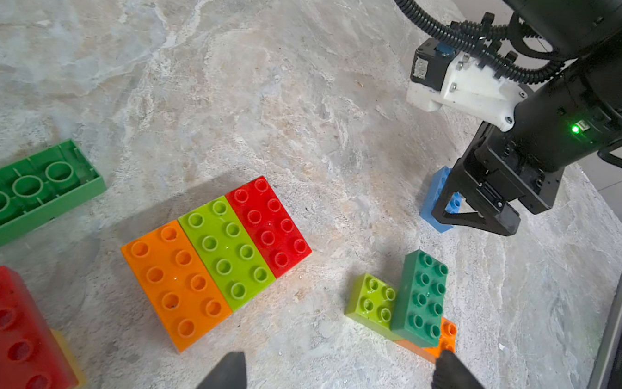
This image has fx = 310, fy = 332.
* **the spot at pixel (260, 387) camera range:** 210 mm
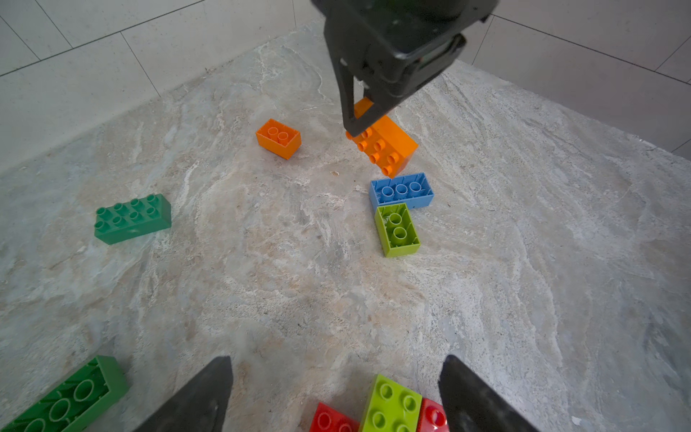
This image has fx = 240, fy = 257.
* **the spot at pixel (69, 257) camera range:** 246 mm
